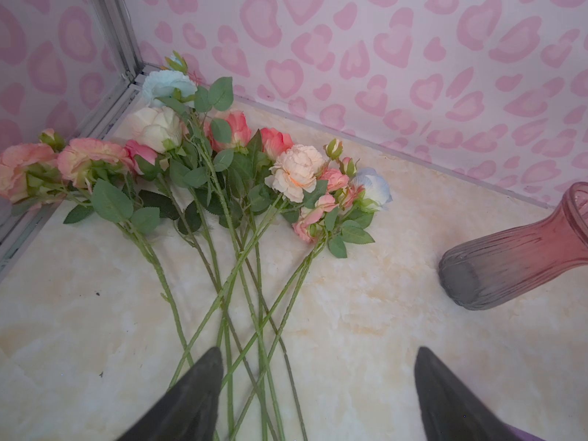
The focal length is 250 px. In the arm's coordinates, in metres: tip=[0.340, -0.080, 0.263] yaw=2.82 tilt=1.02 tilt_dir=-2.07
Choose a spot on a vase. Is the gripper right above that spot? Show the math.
Vase: at (491, 268)
Where the gripper would land: (258, 372)
Gap right in the image ≈ 0.302 m
Gap up in the image ≈ 0.115 m
Image right, in the arm's axes = (cos(yaw), sin(yaw)) = (cos(2.82), sin(2.82)) = (-0.949, 0.316)
Image up, in the arm's axes = (-sin(yaw), cos(yaw)) = (-0.316, -0.949)
Move = gap right × image right + gap up × image up = 0.302 × (-0.949, 0.316) + 0.115 × (-0.316, -0.949) = (-0.323, -0.014) m
New position = tip + move = (0.340, -0.080) + (-0.323, -0.014) = (0.017, -0.094) m
Distance to move = √((-0.323)² + (-0.014)²) = 0.323 m
Lined up (within 0.02 m)? 0.323 ≥ 0.02, so no
